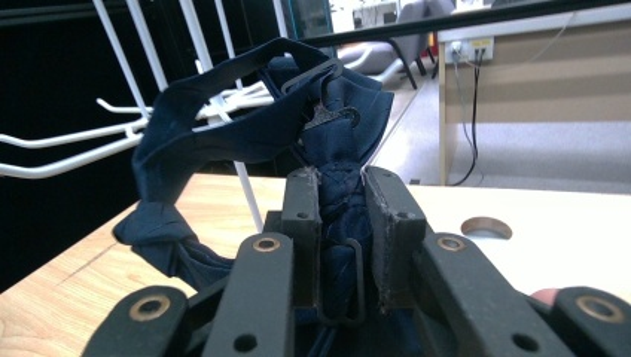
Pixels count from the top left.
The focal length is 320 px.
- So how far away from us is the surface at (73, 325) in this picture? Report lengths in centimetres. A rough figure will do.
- ~34 centimetres.
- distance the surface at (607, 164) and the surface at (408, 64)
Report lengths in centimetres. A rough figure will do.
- ~208 centimetres.
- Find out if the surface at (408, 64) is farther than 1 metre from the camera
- Yes.
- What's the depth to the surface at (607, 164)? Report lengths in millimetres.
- ~1442 millimetres.
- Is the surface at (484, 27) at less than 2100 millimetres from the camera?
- Yes.
